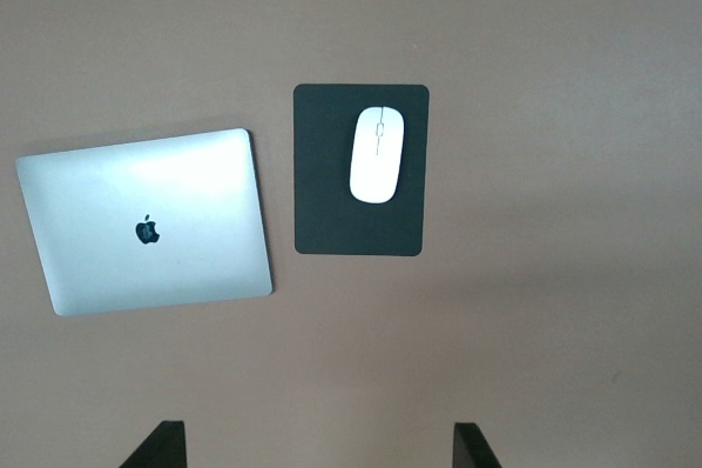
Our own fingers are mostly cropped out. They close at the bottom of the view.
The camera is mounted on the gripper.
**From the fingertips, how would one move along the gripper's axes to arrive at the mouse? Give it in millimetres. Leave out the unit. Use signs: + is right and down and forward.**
(48, -196, 395)

